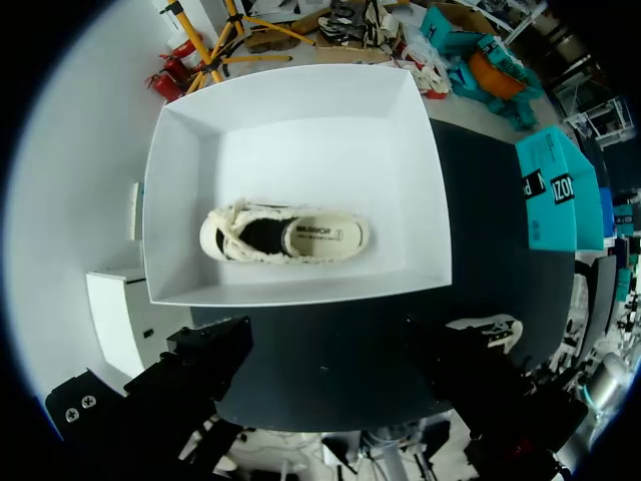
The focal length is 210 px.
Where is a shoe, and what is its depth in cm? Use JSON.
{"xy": [241, 232], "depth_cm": 27.9}
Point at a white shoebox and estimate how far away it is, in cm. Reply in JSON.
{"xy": [337, 137], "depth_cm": 33.9}
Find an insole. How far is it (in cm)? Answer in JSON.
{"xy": [324, 235], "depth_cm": 31.7}
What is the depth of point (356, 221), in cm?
31.0
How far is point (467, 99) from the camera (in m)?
1.104
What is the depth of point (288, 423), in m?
0.347
